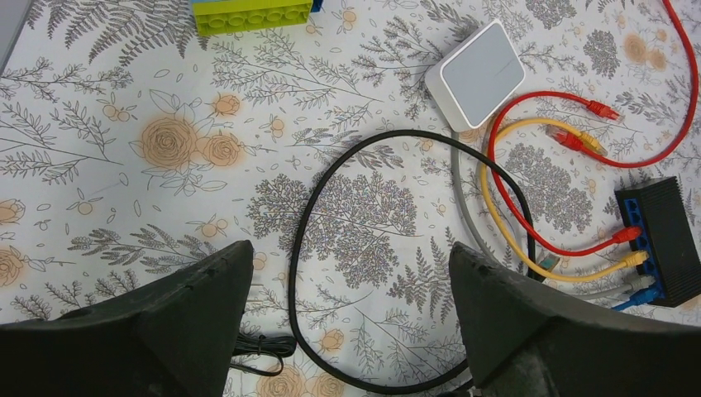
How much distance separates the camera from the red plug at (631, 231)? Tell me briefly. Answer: About 402 mm from the camera.
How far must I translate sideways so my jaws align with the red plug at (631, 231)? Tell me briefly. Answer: 322 mm right or so.
